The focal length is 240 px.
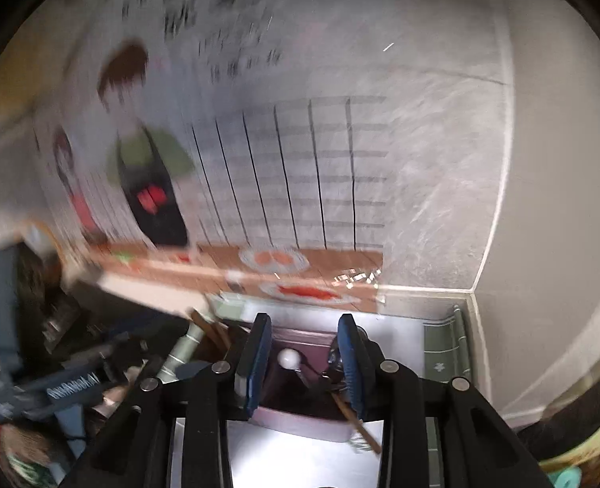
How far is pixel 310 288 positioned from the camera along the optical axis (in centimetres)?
37.8

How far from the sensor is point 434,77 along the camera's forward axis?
6.89 inches

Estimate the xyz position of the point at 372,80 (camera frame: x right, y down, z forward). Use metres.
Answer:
(0.071, -0.167, 0.200)

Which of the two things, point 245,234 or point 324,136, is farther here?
point 245,234

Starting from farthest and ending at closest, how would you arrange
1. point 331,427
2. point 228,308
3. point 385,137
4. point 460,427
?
point 228,308 > point 385,137 > point 331,427 > point 460,427

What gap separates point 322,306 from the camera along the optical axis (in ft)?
1.275

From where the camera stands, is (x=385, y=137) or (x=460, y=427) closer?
(x=460, y=427)

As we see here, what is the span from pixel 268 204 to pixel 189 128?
0.157 m

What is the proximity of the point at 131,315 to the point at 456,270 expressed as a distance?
63.9 cm

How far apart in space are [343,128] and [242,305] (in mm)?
338

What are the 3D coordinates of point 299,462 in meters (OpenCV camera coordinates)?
(-0.002, 0.252, 0.198)

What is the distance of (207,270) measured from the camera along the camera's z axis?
444mm

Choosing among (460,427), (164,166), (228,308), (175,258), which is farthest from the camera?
(175,258)

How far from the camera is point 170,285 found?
0.506 metres

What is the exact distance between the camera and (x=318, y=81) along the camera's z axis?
0.216m

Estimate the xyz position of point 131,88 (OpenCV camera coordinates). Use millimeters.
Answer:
(-268, -253, 259)

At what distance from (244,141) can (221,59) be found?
11.4cm

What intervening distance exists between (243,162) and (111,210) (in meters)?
0.402

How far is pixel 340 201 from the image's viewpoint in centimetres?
29.2

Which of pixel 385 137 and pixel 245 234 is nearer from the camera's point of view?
pixel 385 137

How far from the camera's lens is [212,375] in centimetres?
7.1

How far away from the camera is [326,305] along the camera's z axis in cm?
38.6

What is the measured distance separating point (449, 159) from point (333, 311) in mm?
282
